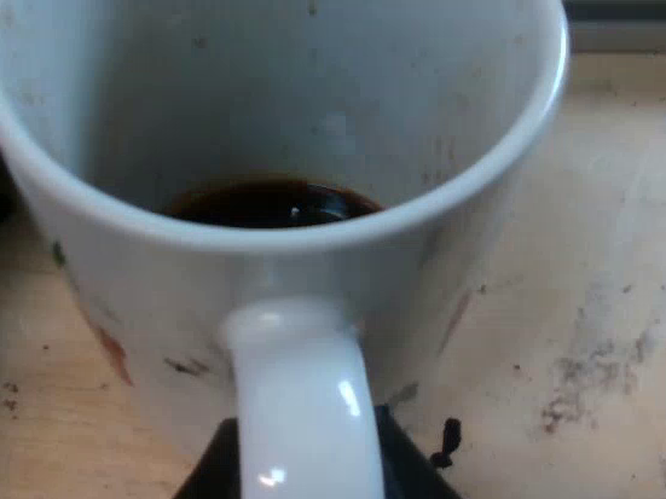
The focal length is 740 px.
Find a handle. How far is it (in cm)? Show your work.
Location: (305, 434)
Edge pixels: (238, 448), (377, 435)
Size in pixels = √((377 − 238)² + (448 − 435)²) = 140 px
Physical size ≈ 1.7 cm
Distance = focal length × physical size ÷ size in pixels = 740 × 1.7 ÷ 140 = 9.0 cm
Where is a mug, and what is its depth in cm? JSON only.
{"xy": [262, 133], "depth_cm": 17.4}
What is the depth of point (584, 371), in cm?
18.0
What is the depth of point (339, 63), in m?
0.15
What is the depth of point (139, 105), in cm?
15.3
